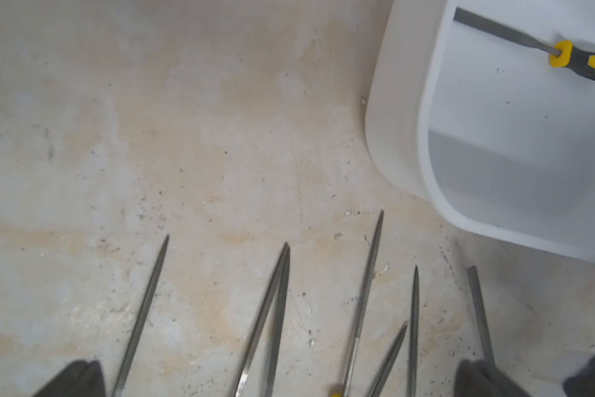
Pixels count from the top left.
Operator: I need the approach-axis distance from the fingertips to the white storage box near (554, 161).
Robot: 0.184 meters
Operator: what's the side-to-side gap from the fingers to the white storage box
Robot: Right: 0.214 meters
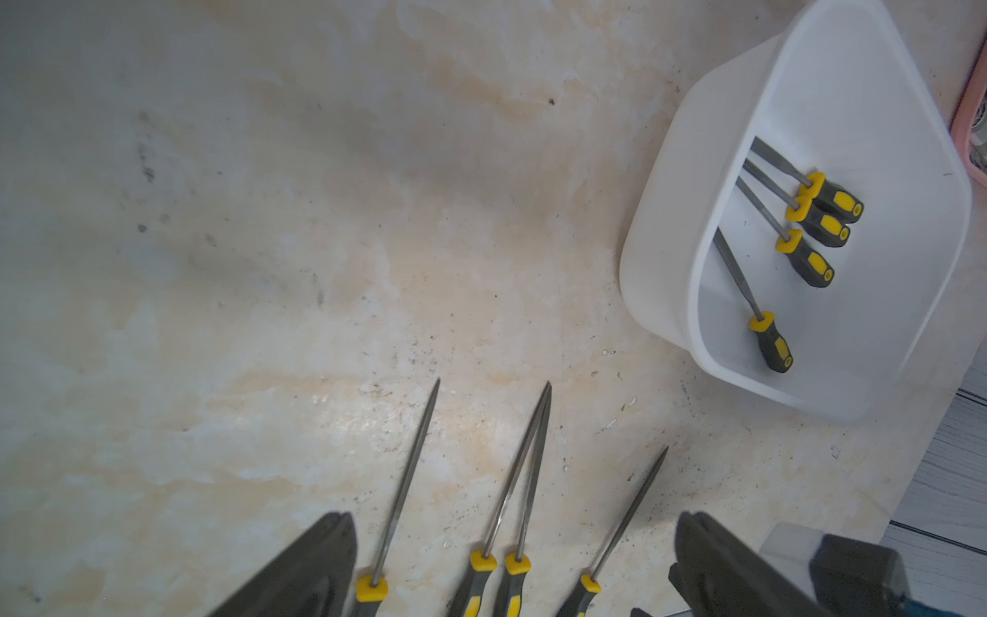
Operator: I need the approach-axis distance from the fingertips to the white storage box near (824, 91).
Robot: 0.159 meters
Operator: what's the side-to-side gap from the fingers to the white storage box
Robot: Right: 0.176 meters
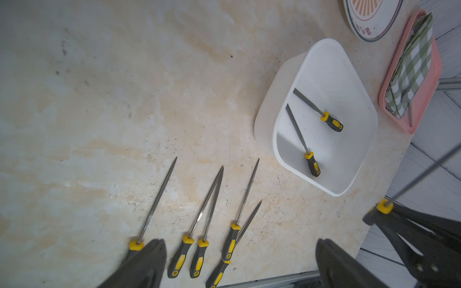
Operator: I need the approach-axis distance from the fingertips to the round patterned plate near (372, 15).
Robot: 0.310 meters
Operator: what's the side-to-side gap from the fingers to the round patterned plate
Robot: Right: 0.256 meters
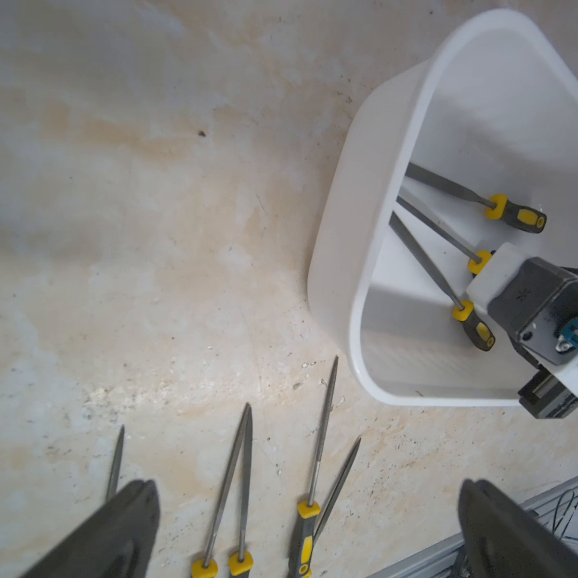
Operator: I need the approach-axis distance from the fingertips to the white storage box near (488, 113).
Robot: 0.150 meters
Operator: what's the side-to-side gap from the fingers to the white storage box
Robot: Right: 0.112 meters
